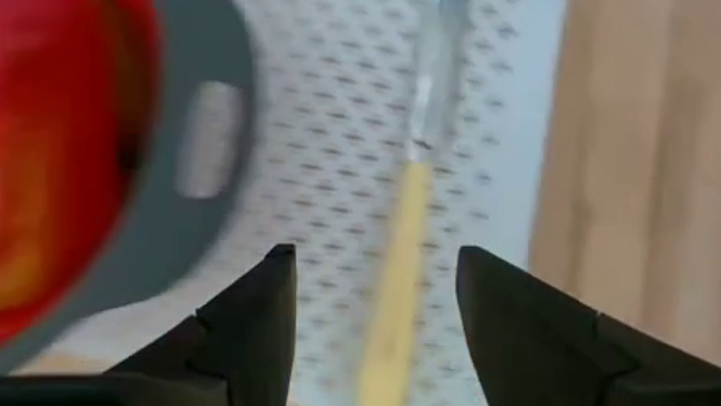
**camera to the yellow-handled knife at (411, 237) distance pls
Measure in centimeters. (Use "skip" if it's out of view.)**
I'd estimate 21.5cm.

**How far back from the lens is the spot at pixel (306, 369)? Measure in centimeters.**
The depth is 21.5cm.

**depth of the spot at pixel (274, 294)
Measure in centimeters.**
It's 8.2cm away.

